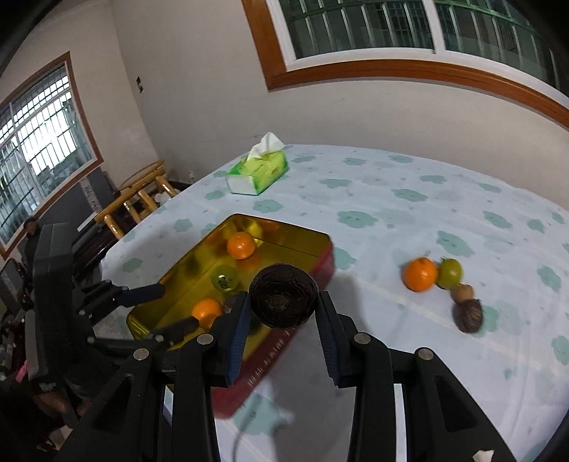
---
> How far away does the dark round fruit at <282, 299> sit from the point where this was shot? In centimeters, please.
11.6 centimetres.
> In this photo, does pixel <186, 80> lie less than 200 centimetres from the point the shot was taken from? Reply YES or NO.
YES.
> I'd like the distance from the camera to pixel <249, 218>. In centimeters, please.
32.1 centimetres.
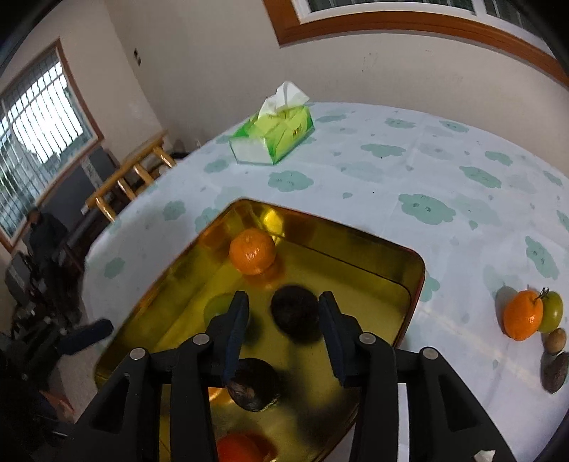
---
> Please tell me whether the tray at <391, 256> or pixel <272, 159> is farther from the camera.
Pixel <272, 159>.
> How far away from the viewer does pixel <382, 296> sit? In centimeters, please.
15.4 centimetres.
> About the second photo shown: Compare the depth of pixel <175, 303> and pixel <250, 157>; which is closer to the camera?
Pixel <175, 303>.
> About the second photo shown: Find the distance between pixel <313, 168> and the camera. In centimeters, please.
29.4 centimetres.
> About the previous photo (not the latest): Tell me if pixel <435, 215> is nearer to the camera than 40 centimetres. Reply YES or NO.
YES.
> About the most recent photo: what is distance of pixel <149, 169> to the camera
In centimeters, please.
205.4 centimetres.
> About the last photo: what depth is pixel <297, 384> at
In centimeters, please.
13.0 centimetres.
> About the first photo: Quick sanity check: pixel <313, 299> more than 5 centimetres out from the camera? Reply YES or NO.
YES.
